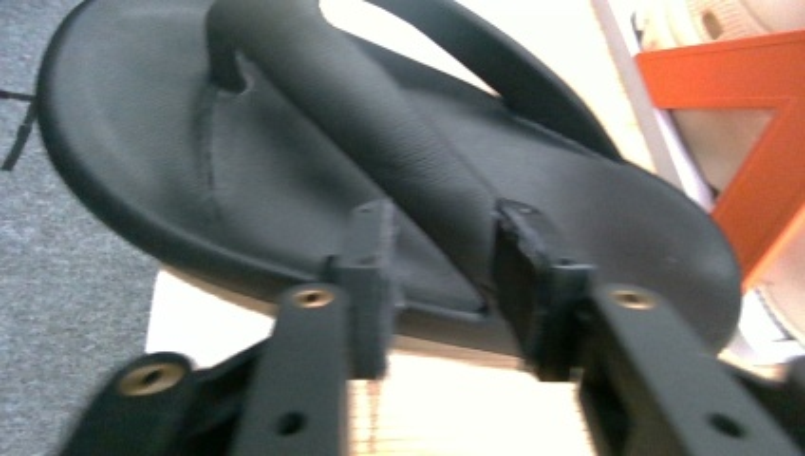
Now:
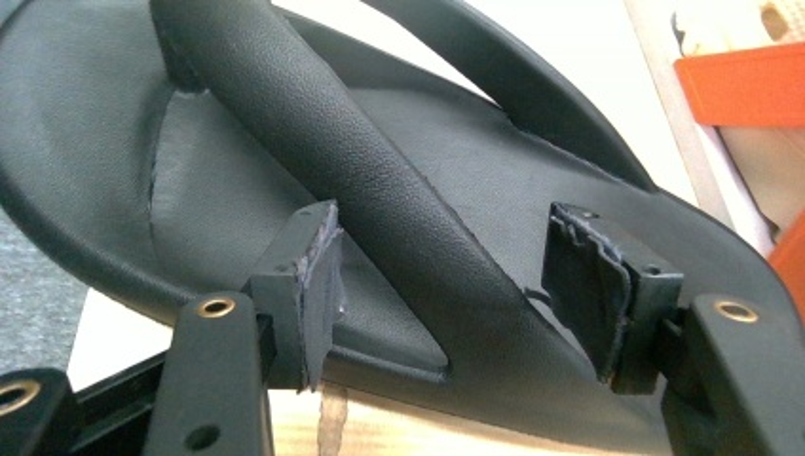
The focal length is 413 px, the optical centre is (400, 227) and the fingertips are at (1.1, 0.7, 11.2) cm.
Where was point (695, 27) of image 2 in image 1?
[651, 27]
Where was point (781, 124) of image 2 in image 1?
[719, 107]
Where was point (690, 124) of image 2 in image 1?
[648, 107]
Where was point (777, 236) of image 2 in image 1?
[717, 198]
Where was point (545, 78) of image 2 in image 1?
[538, 73]
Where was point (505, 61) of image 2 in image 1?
[506, 59]
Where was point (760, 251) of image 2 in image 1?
[704, 210]
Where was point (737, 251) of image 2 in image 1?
[686, 210]
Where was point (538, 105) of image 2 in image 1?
[532, 95]
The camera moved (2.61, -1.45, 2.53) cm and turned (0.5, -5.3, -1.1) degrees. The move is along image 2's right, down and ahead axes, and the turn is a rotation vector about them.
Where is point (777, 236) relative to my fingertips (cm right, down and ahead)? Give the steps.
Match in image 1: (717, 198)
Lens distortion: small
Without the rotation = (717, 198) rotated by (-0.5, 5.3, 1.1) degrees = (783, 206)
Parallax in y = 206 − 236 = -30 px
Pixels from centre = 206 − 227 = -21 px
Depth = (focal length × move down − pixels from centre × move ahead) ÷ parallax = (413 × (-1.45) − (-21) × 2.53) ÷ (-30) = (-598.85 − (-53.13)) ÷ (-30) = -545.72 ÷ (-30) = 18.2 cm
Right of the camera ≈ 16.8 cm
Down from the camera ≈ 0.4 cm
Offset = (right, down, depth) − fingertips = (16.8, 0.4, 18.2) − (1.1, 0.7, 11.2) = (15.7, -0.3, 7.0) cm
Between the fingers? no
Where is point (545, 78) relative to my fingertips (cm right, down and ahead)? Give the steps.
Match in image 1: (538, 73)
Lens distortion: small
Without the rotation = (538, 73) rotated by (-0.5, 5.3, 1.1) degrees = (584, 75)
Parallax in x = 584 − 545 = 39 px
Pixels from centre = 584 − 400 = 184 px
Depth = (focal length × move right − pixels from centre × move ahead) ÷ parallax = (413 × 2.61 − 184 × 2.53) ÷ 39 = (1077.93 − 465.52) ÷ 39 = 612.41 ÷ 39 = 15.7 cm
Right of the camera = (x − centre x) × depth ÷ focal length = (545 − 400) × 15.7 ÷ 413 = 5.5 cm
Down from the camera = (y − centre y) × depth ÷ focal length = (78 − 227) × 15.7 ÷ 413 = -5.7 cm
Offset = (right, down, depth) − fingertips = (5.5, -5.7, 15.7) − (1.1, 0.7, 11.2) = (4.4, -6.4, 4.5) cm
Between the fingers? no
